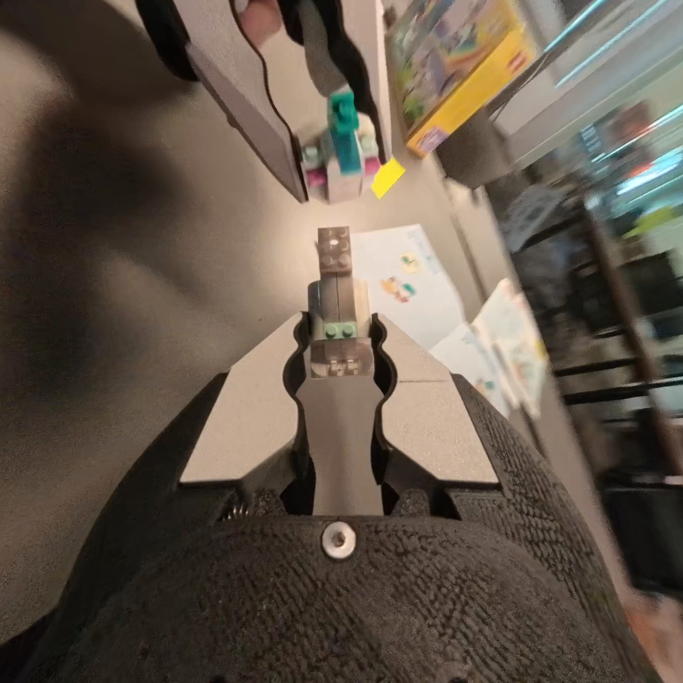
* **pixel x=609, y=65 distance from lens:** 350.3 cm
* **pixel x=147, y=120 z distance from camera:** 16.4 cm
* **range to pixel x=66, y=466:** 10.5 cm
